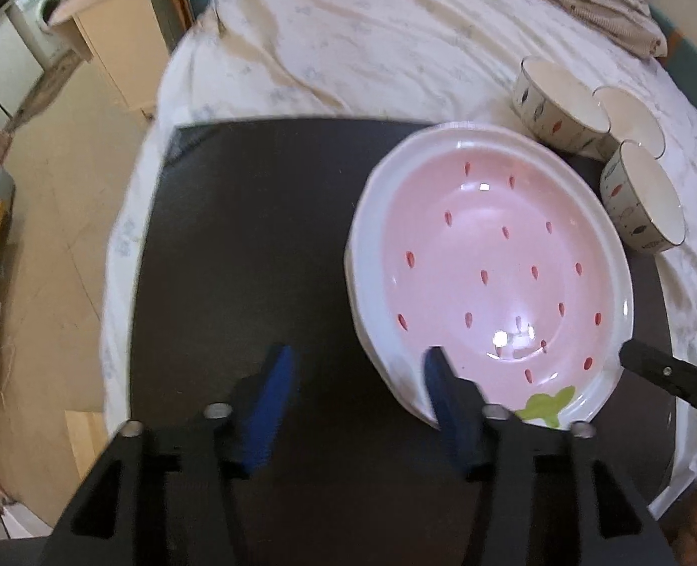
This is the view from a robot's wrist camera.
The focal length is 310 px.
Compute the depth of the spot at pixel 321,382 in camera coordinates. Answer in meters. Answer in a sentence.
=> In this image, the depth of the spot at pixel 321,382 is roughly 0.168 meters.
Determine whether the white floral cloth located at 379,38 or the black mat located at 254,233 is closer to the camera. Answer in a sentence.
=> Between the black mat located at 254,233 and the white floral cloth located at 379,38, the nearer to the camera turns out to be the black mat.
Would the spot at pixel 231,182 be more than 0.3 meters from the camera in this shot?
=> No.
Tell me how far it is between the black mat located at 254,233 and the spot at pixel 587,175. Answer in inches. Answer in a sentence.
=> The vector from the black mat located at 254,233 to the spot at pixel 587,175 has a length of 12.7 inches.
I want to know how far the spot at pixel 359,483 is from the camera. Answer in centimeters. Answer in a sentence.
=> The spot at pixel 359,483 has a depth from the camera of 15.3 centimeters.
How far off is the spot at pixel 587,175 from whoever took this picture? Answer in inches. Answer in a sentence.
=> The z-distance from the camera to the spot at pixel 587,175 is 9.3 inches.
